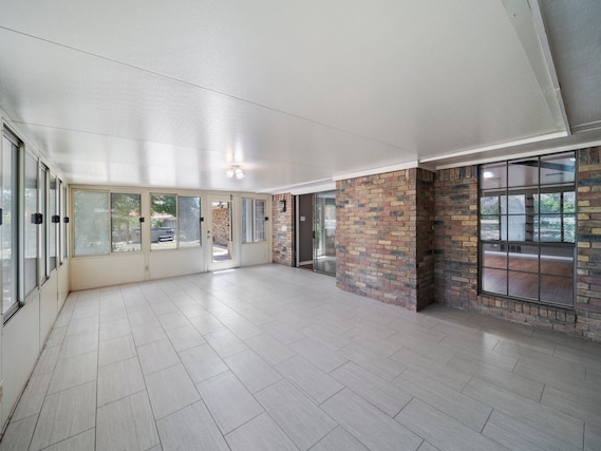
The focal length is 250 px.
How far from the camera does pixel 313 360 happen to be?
2.52 m

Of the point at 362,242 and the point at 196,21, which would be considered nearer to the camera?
the point at 196,21

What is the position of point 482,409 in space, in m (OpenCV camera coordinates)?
(1.38, 1.40, 1.87)

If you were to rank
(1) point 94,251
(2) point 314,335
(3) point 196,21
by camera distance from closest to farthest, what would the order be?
(3) point 196,21 → (2) point 314,335 → (1) point 94,251

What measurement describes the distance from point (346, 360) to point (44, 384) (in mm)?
2788

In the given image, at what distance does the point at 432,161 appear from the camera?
364 centimetres

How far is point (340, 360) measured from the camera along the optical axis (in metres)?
2.52

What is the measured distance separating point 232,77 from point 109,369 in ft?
9.61

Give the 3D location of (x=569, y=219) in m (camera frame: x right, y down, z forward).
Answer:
(3.34, -0.08, 3.04)

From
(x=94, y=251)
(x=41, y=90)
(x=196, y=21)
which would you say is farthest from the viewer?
(x=94, y=251)

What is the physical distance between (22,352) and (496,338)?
4.89 metres

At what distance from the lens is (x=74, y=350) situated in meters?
2.82

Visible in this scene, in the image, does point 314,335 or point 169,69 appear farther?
point 314,335

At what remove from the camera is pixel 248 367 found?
2.43 m

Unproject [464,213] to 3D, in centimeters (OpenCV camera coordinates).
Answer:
(256, -19, 384)

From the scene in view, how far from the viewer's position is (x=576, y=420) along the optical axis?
175 centimetres

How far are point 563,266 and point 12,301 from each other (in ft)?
33.3

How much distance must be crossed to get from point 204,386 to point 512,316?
13.1 feet

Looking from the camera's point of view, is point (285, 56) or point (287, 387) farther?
point (287, 387)

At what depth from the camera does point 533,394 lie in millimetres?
2018

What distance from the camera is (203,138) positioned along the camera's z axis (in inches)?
105

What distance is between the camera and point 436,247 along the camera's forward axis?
4141mm

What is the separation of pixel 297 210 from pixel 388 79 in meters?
6.05
